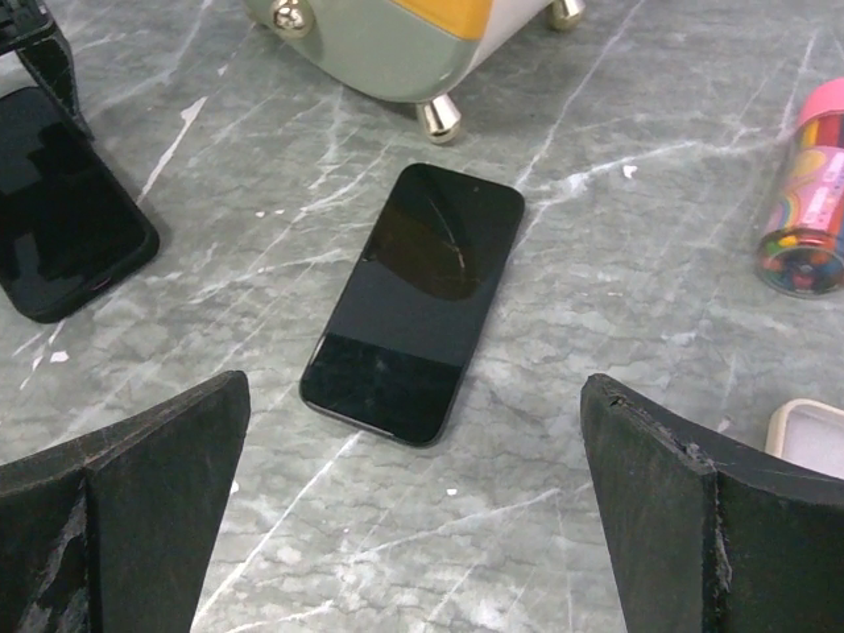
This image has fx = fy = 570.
is the beige case @ (823, 438) on the gripper's right side Yes.
gap between jaw tips and the black phone @ (62, 234)? 25.1 centimeters.
For this image, determine the depth of the beige case @ (823, 438). 25.9 centimeters.
